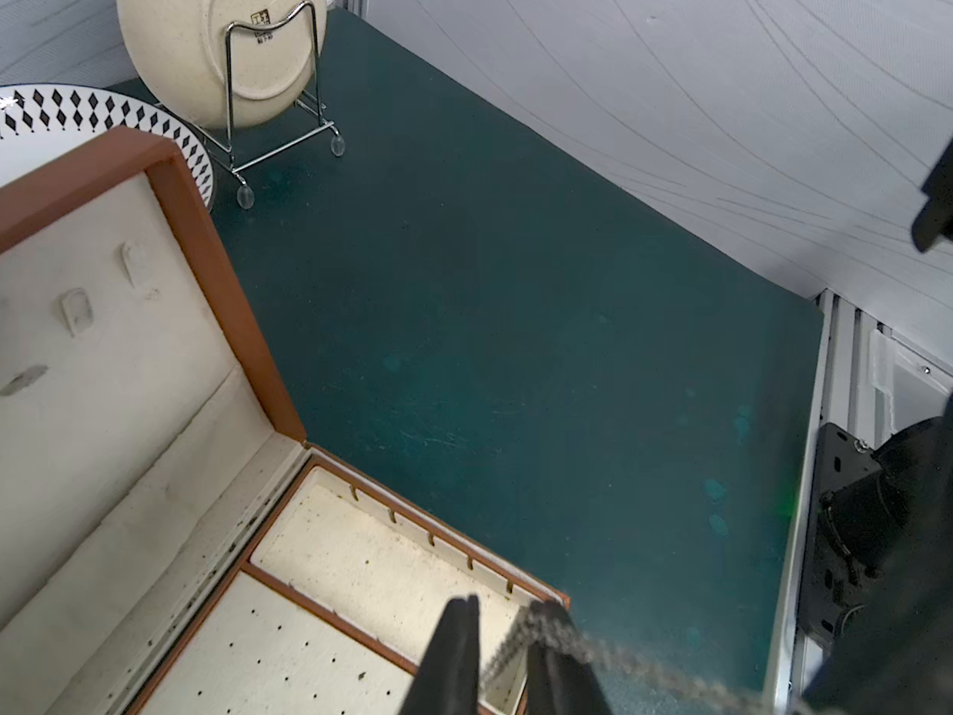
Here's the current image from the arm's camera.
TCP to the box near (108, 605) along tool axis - 8.3cm.
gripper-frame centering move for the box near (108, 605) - 16.7cm to the left, 10.4cm down.
